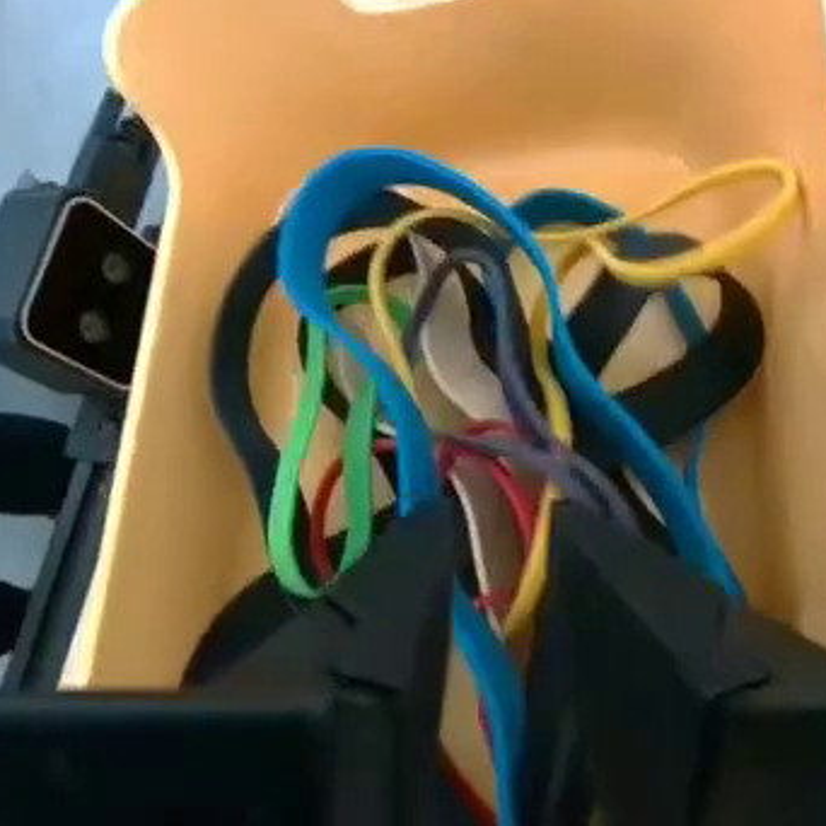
Q: For the TCP to reach the bin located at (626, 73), what translation is needed in the TCP frame?
A: The bin is 3.8 centimetres right, 6.2 centimetres up and 10.3 centimetres forward.
